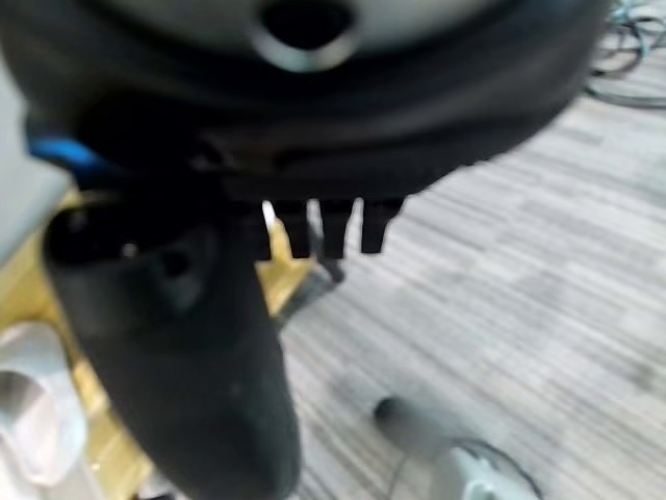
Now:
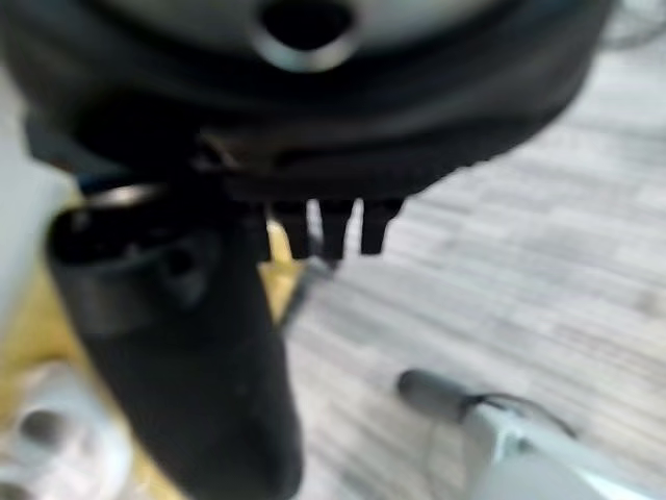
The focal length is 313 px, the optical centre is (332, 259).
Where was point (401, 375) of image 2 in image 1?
[381, 401]
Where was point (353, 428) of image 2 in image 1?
[322, 446]
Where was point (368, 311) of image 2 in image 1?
[361, 330]
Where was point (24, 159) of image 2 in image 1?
hidden
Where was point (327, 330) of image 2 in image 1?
[316, 341]
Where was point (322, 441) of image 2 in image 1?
hidden
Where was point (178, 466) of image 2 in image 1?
on the gripper
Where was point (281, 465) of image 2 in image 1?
on the gripper
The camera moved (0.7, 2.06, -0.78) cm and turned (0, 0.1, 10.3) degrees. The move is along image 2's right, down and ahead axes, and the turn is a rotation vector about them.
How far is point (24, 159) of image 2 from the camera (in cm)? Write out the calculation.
Same point in image 1: hidden, so can't triangulate
Estimated depth ~ 36.9 cm
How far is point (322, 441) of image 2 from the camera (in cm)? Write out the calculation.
Same point in image 1: hidden, so can't triangulate
Estimated depth ~ 53.9 cm
